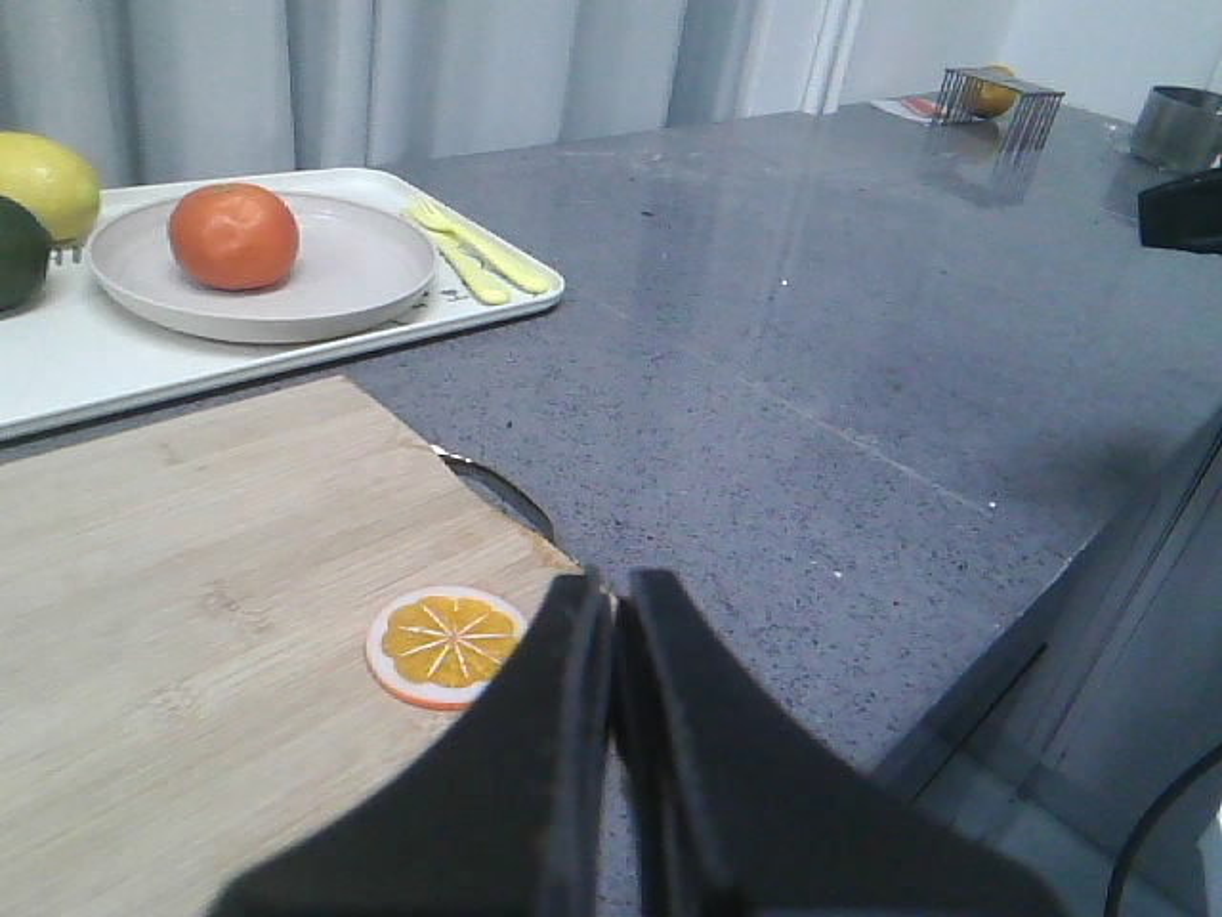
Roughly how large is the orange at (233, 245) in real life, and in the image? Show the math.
Actual size ~ 6.0 cm
Endpoints: (233, 184), (233, 289)
Size in pixels = 289 - 184 = 105 px
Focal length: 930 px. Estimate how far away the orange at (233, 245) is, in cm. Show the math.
Depth = focal length * actual size / size in pixels = 930 * 6.0 / 105 = 53.1 cm
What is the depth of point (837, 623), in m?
0.399
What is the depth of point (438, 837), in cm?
6.4
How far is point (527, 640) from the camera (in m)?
0.102
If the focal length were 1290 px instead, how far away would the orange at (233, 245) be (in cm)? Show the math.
Depth = focal length * actual size / size in pixels = 1290 * 6.0 / 105 = 73.7 cm
